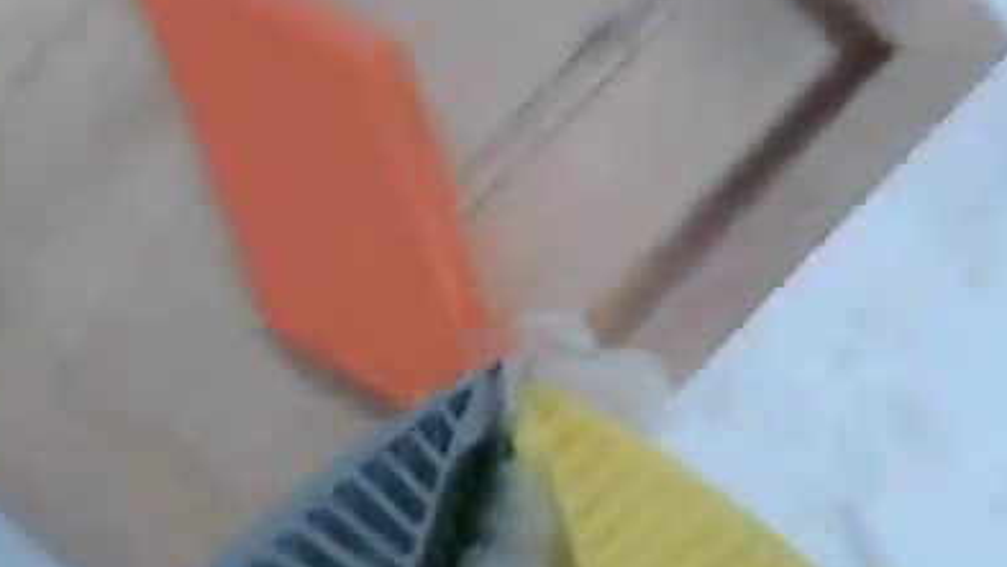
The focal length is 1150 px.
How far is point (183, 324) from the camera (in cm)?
14.3
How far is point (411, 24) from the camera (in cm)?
13.7
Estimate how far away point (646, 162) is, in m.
0.139
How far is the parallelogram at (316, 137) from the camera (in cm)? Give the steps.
Actual span ~ 2.7 cm
Edge pixels: (208, 179), (420, 97)
Span in the image = sqrt((420 - 208)**2 + (179 - 97)**2) = 227 px
Depth = focal length * actual span / span in the image = 1150 * 2.7 / 227 = 13.7 cm
